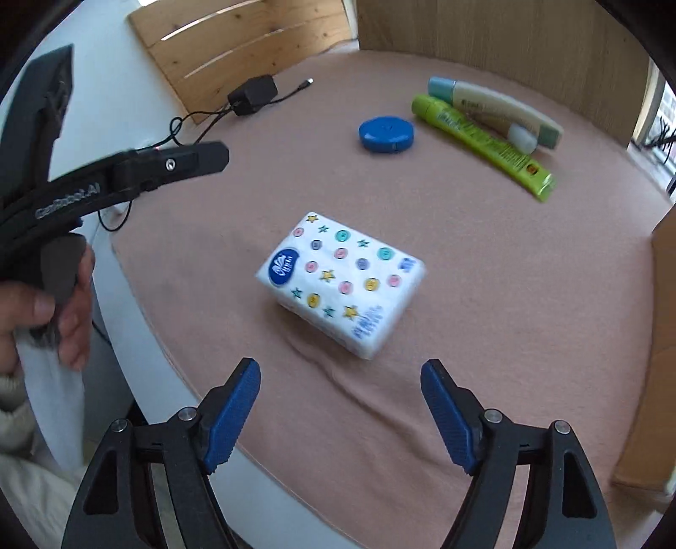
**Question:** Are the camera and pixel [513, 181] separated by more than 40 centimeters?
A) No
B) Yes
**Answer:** A)

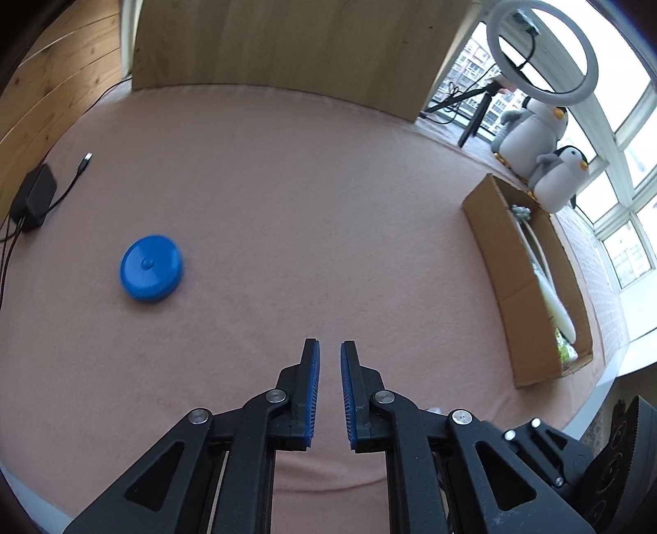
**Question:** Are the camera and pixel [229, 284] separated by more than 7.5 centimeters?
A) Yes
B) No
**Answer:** A)

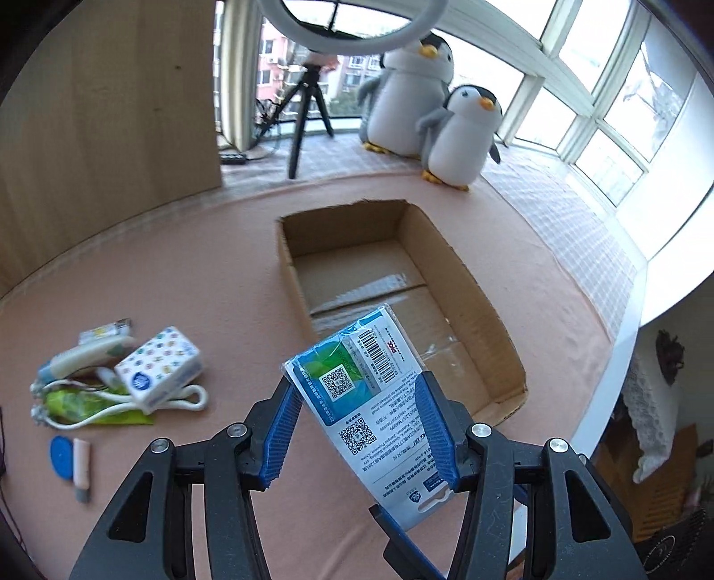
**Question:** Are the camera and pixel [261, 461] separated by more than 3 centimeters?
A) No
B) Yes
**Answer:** B)

